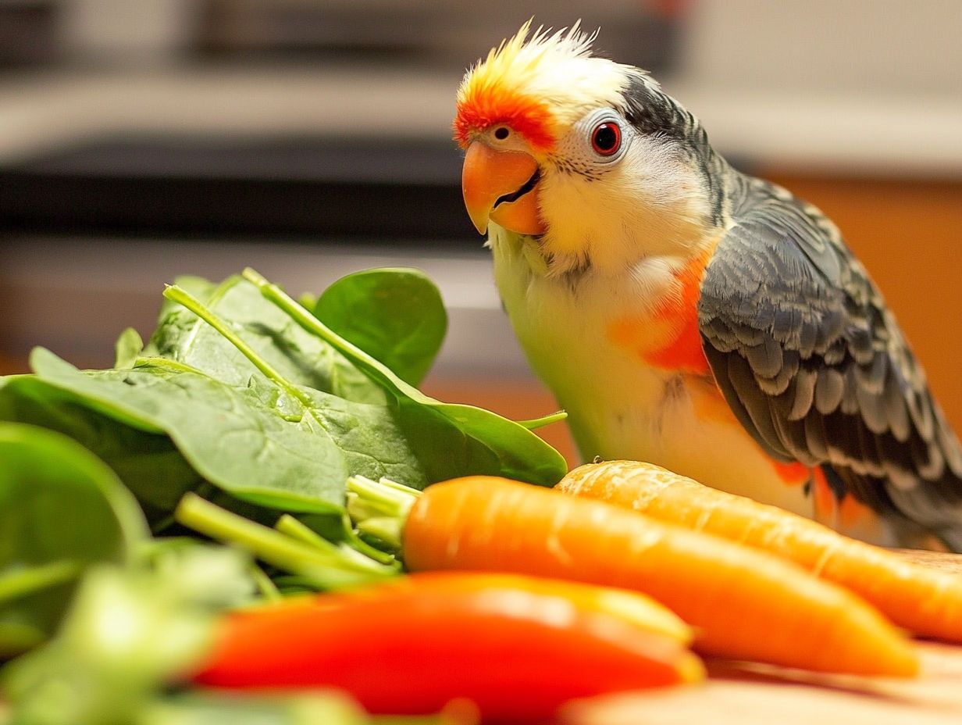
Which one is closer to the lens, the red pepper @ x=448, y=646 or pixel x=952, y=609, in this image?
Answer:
red pepper @ x=448, y=646
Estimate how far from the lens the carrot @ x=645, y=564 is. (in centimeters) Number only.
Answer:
25.8
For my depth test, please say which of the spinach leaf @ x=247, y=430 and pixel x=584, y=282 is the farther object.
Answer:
pixel x=584, y=282
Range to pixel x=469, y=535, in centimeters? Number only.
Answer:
26.6
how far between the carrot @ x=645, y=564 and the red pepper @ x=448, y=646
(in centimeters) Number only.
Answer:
4.5
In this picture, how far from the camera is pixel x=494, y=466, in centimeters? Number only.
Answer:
29.7
